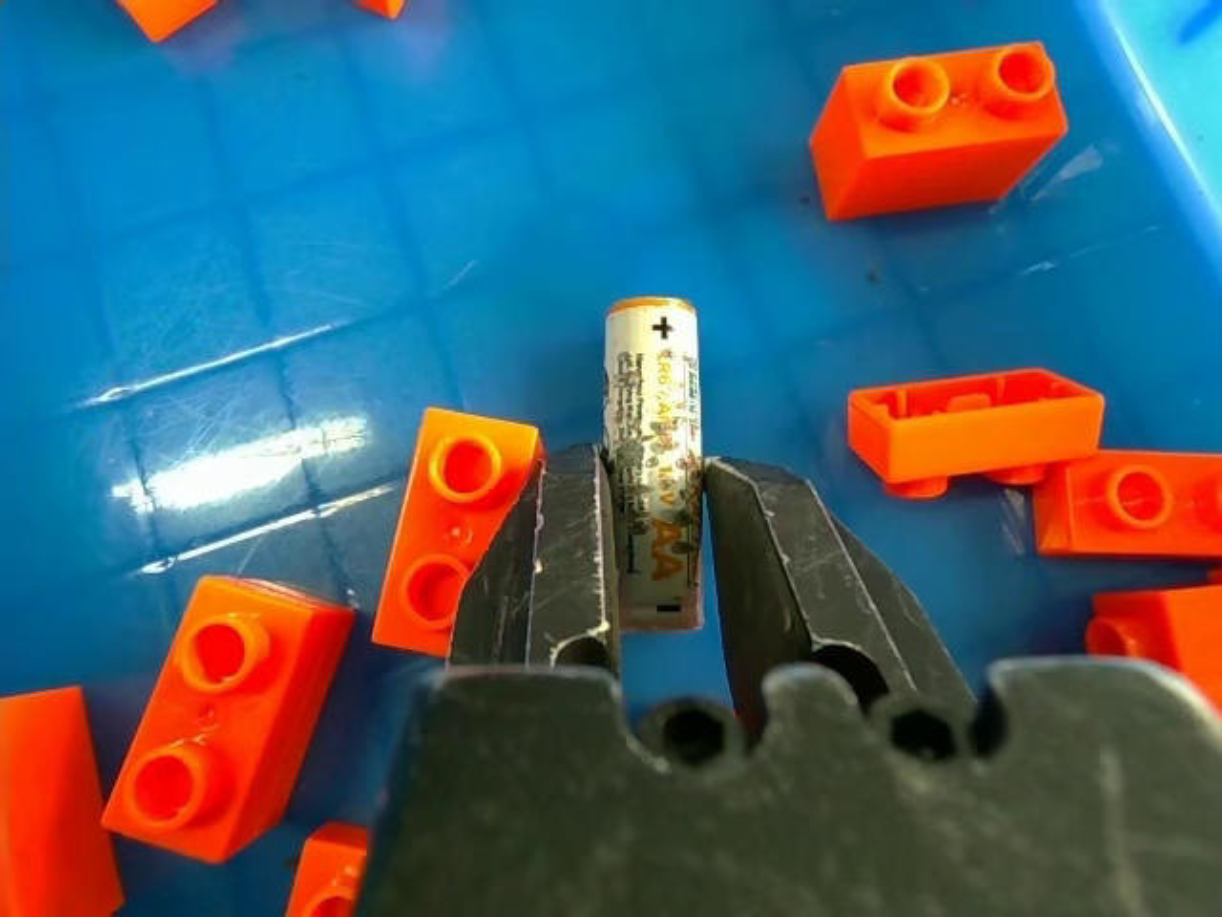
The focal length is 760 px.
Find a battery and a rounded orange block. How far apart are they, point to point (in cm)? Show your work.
Battery: at (652, 363), depth ≈ 11.0 cm
Rounded orange block: at (472, 463), depth ≈ 10.9 cm
Gap in the image plane ≈ 3.0 cm
Depth gap = 11.0 − 10.9 = 0.1 cm
Distance = √(gap in the image plane² + depth gap²) = √(3.0² + 0.1²) = 3.0 cm
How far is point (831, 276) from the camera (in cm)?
13.2
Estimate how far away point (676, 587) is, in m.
0.10
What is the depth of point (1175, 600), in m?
0.11
